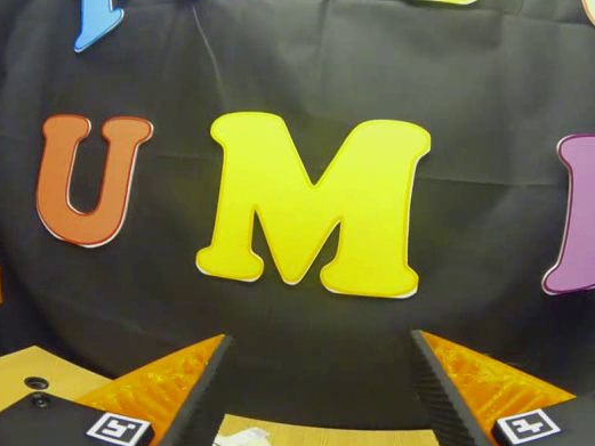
Pixel (259, 282) is at a depth of 22 in.
The direct distance between pixel (460, 155) and pixel (126, 69) works out to 26 in.
The estimated depth of pixel (225, 130) from the camera is 23 in.
A straight line from pixel (284, 97) to pixel (366, 175) would be 8 in long.
